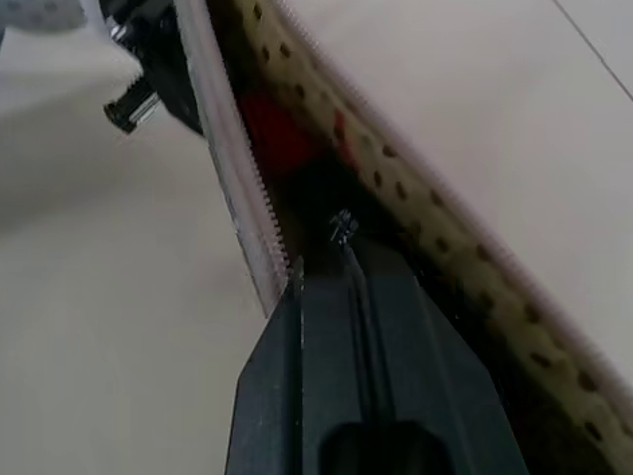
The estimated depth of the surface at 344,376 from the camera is 64mm.
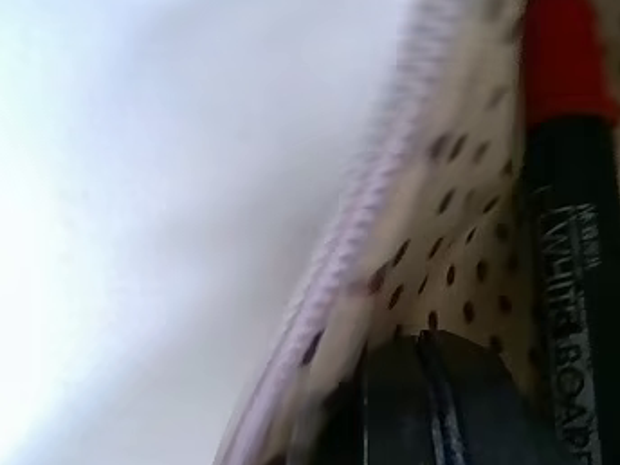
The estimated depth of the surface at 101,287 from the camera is 165mm.
